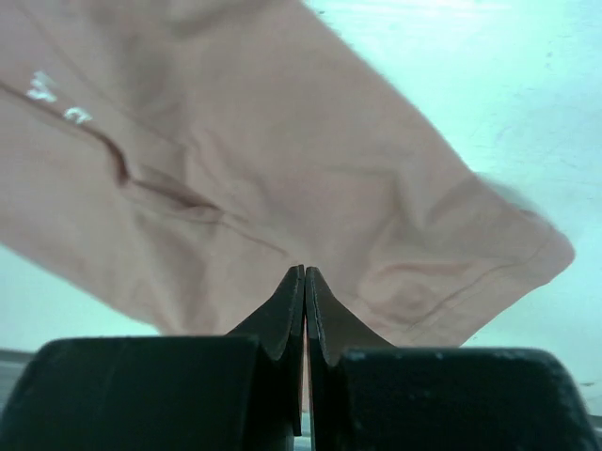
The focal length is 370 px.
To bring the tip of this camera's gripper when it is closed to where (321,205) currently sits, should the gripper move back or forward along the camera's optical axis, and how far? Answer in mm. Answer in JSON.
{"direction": "forward", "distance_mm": 70}

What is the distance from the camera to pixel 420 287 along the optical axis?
240 mm

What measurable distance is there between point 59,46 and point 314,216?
16.1 cm

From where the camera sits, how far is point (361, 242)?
0.229m

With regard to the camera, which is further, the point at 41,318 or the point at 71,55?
the point at 41,318

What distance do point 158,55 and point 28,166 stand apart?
108 millimetres

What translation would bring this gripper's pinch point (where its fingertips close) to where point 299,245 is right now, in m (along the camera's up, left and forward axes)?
(0.009, 0.004, 0.083)

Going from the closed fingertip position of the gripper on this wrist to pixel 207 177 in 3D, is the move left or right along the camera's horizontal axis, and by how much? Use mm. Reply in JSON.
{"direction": "left", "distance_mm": 58}

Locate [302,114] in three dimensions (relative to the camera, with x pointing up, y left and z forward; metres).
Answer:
(0.062, 0.003, 0.197)

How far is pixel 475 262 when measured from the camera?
22.9 centimetres

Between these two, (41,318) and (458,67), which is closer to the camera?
(458,67)

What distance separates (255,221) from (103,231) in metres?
0.099

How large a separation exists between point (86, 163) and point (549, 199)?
270 mm

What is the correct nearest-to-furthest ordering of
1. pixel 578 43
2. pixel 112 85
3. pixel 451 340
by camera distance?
pixel 578 43 < pixel 112 85 < pixel 451 340

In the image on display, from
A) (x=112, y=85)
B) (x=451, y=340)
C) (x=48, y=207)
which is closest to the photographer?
(x=112, y=85)

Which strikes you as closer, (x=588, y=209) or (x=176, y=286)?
(x=588, y=209)

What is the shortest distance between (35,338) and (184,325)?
0.126m

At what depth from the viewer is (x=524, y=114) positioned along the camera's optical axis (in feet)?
0.621

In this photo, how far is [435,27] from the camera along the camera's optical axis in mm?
175

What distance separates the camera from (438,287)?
23.9 cm

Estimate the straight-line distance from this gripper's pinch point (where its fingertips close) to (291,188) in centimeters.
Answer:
7.9

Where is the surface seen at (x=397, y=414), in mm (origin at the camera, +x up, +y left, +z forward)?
(-15, -7, 30)

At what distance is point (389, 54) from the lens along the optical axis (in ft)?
0.596

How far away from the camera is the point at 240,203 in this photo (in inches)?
8.73

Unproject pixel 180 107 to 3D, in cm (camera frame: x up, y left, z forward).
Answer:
(6.7, 6.9, 19.8)

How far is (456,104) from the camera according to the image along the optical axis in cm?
19.0
